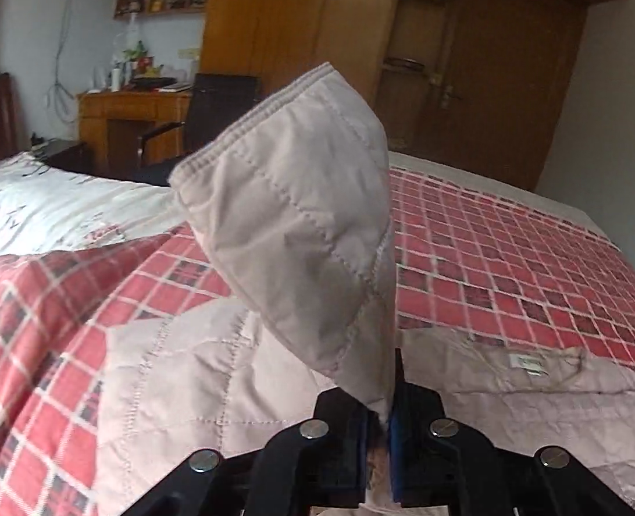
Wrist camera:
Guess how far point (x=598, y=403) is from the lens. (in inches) 11.3 in.
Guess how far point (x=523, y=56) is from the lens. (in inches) 75.4 in.
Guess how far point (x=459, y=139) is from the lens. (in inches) 91.9 in.
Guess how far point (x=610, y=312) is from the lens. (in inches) 18.4 in.
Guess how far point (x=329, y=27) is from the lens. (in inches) 69.2 in.
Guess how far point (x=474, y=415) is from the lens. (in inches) 11.1 in.
